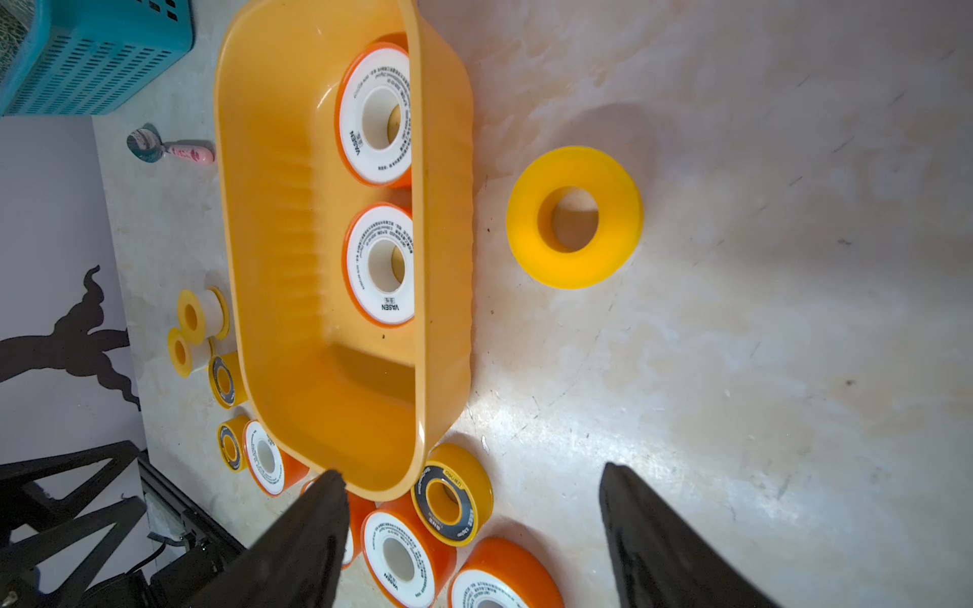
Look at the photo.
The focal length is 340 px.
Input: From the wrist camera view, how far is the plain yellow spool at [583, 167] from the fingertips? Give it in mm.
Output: approx 121 millimeters
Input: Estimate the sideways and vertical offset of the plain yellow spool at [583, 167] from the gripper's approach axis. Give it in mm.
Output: Shift 44 millimeters right and 68 millimeters up.
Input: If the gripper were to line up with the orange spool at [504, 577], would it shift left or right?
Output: Should be right.
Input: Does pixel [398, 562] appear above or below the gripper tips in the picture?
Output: In the picture, pixel [398, 562] is below the gripper tips.
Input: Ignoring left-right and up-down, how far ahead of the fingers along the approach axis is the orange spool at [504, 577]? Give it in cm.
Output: The orange spool at [504, 577] is 4.9 centimeters ahead.
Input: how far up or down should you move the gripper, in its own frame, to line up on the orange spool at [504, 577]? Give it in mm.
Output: Move the gripper 142 millimeters down.
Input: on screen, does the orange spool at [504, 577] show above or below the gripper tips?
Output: In the image, the orange spool at [504, 577] is below the gripper tips.
